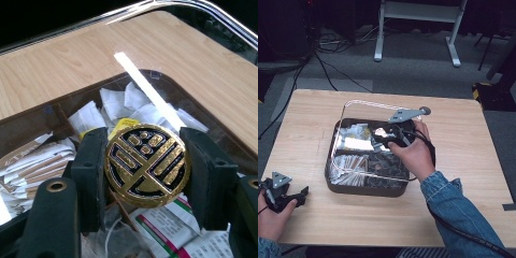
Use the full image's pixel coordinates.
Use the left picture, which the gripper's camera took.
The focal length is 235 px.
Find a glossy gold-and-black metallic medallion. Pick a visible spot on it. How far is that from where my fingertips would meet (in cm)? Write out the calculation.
Where the fingertips would meet: pixel (141, 142), depth ≈ 11.2 cm
Glossy gold-and-black metallic medallion: pixel (146, 165), depth ≈ 8.7 cm
Forward = object depth - fingertip depth = 8.7 - 11.2 = -2.5 cm
Right of the fingertips ≈ 0.0 cm
Down from the fingertips ≈ 0.7 cm
Distance = sqrt(forward^2 + right^2 + down^2) = sqrt((-2.5)^2 + 0.0^2 + 0.7^2) = 2.6 cm
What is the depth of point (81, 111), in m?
0.265
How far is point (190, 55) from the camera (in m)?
0.412
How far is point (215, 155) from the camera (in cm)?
7.7
